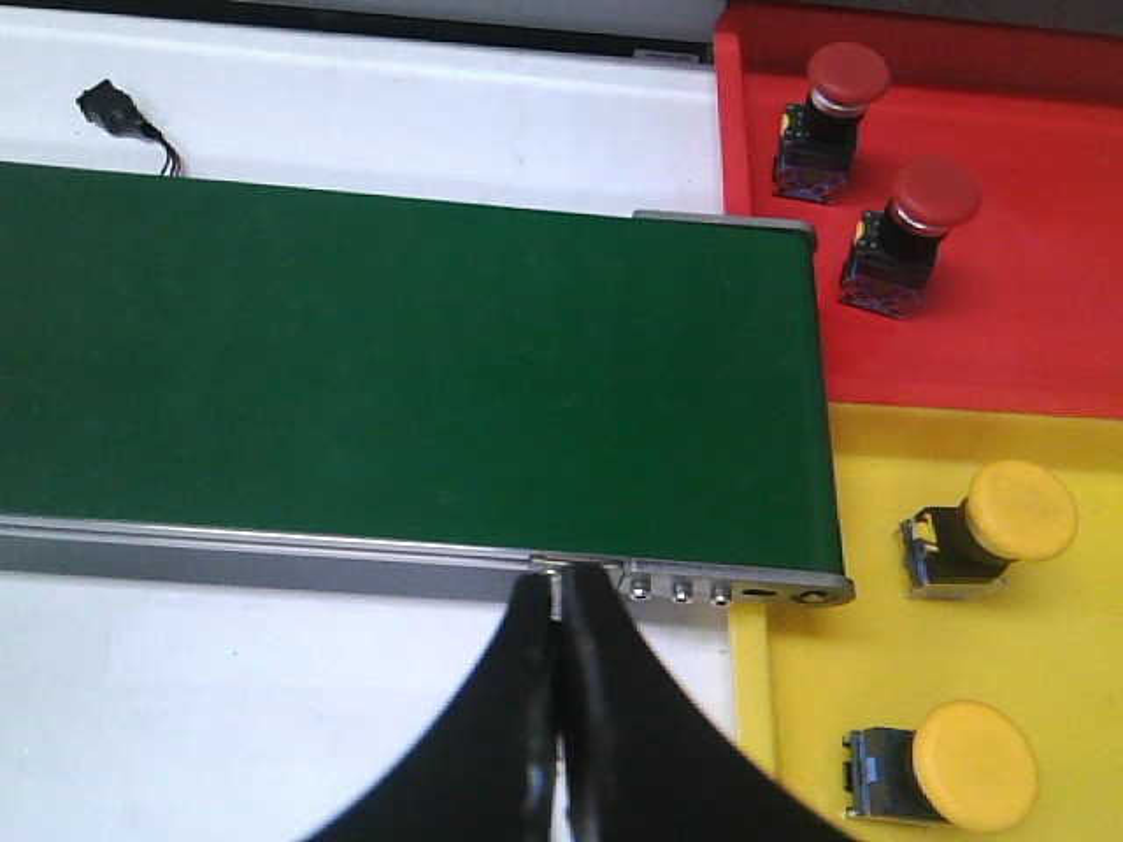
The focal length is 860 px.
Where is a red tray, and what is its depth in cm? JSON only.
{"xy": [1015, 332], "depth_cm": 43.2}
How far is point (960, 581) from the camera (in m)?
0.34
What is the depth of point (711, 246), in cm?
36.2
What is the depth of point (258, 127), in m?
0.47
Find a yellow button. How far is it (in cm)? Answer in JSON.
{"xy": [972, 758], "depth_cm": 26.5}
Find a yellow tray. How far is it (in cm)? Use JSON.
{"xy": [1036, 649], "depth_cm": 35.9}
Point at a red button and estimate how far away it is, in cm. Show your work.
Position in the image: (848, 71)
Endpoints: (808, 74), (888, 74)
Span in the image = 888 - 808 = 80 px
True span ≈ 3.6 cm
Depth = focal length · true span / span in the image = 860 · 3.6 / 80 = 38.7 cm
